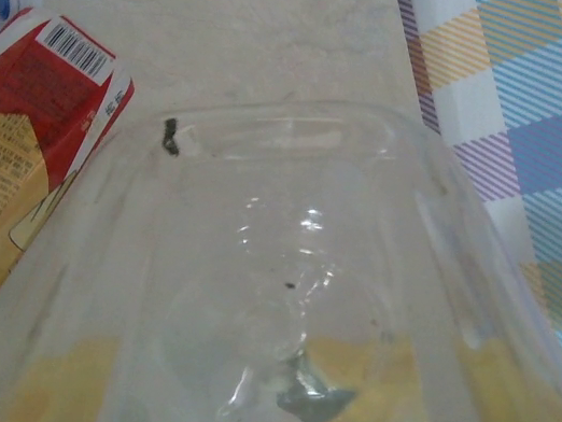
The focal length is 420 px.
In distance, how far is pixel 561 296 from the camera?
0.524 metres

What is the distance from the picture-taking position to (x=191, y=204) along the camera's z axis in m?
0.303

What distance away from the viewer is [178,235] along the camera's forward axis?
11.39 inches

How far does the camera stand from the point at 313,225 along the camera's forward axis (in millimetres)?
348

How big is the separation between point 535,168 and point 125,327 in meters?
0.518

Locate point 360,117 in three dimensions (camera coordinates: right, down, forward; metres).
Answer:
(0.086, -0.102, 0.459)

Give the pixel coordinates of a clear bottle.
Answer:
[294, 264]

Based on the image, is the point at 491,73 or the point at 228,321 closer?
the point at 228,321

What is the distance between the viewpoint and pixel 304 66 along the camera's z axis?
42.1 cm

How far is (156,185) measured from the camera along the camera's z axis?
0.949ft

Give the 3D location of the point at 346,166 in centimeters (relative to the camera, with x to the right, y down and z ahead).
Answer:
(6.2, -4.3, 40.4)

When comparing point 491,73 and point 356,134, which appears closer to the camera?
point 356,134

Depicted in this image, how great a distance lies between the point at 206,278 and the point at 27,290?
104 millimetres

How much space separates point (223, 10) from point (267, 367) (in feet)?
0.959

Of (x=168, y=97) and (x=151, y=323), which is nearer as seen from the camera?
(x=151, y=323)

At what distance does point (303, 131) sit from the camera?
393 millimetres

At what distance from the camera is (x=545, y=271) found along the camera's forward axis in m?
0.535

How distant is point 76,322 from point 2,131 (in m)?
0.115

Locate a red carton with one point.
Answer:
[14,145]
